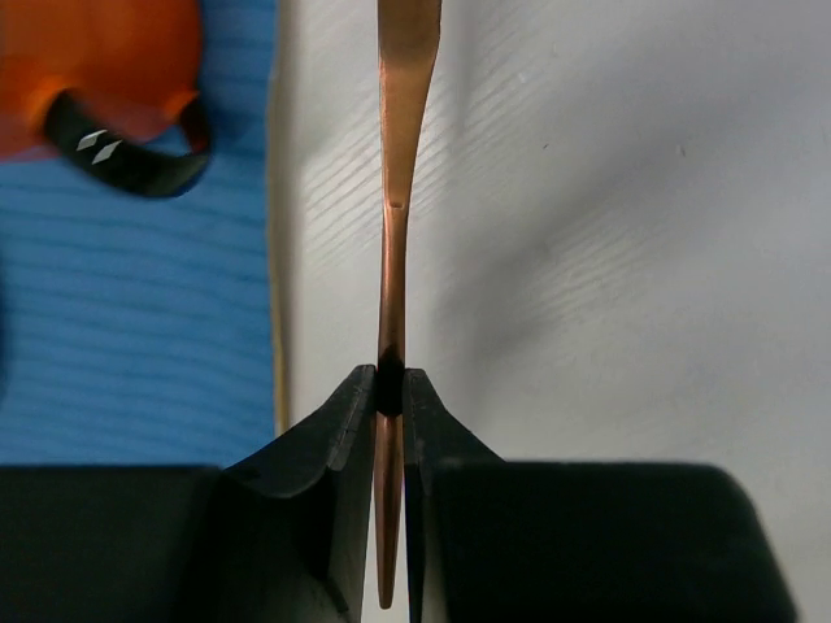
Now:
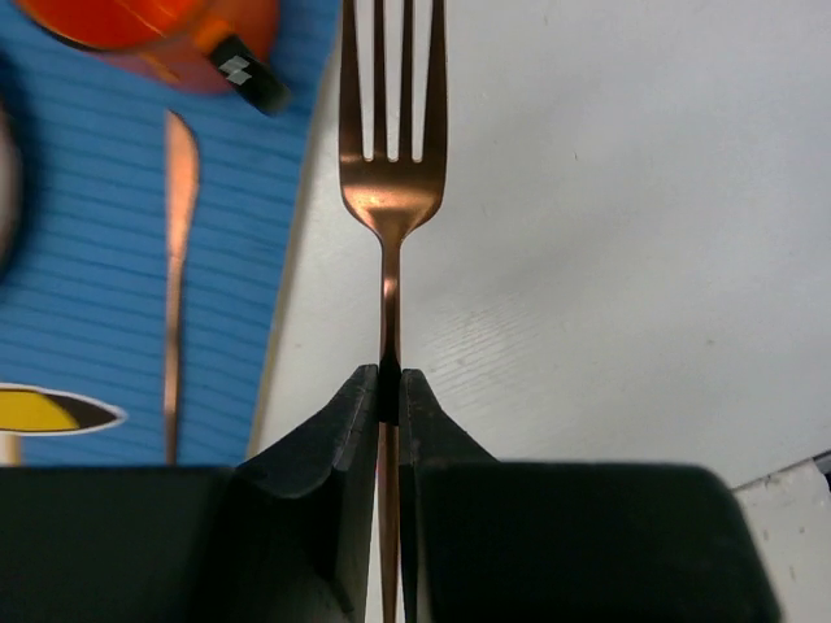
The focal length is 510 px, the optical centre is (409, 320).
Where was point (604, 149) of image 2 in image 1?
[736, 134]
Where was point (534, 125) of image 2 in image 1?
[609, 112]
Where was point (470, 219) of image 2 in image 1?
[519, 269]
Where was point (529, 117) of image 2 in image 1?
[599, 101]
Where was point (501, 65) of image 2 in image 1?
[546, 22]
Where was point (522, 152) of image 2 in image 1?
[593, 159]
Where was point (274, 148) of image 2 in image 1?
[227, 210]
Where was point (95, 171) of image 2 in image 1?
[40, 259]
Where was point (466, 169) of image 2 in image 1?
[506, 196]
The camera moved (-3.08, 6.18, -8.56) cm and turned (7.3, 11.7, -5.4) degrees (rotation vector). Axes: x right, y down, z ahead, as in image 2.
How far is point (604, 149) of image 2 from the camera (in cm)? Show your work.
Same point in image 1: (736, 134)
Lens distortion: small
Corrected for the turn = (736, 134) rotated by (-7.3, -11.7, 5.4) degrees = (608, 242)
Disparity in y = 242 - 149 = 93 px
Pixels from centre = 242 - 320 = -78 px
Depth = (focal length * move down - pixels from centre * move ahead) / disparity = (510 * 6.18 - (-78) * (-8.56)) / 93 = (3151.8 - 667.68) / 93 = 2484.12 / 93 = 26.7 cm
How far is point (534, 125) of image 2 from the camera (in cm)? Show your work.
Same point in image 1: (609, 112)
Lens distortion: small
Corrected for the turn = (609, 112) rotated by (-7.3, -11.7, 5.4) degrees = (505, 207)
Disparity in y = 207 - 125 = 82 px
Pixels from centre = 207 - 320 = -113 px
Depth = (focal length * move down - pixels from centre * move ahead) / disparity = (510 * 6.18 - (-113) * (-8.56)) / 82 = (3151.8 - 967.28) / 82 = 2184.52 / 82 = 26.6 cm
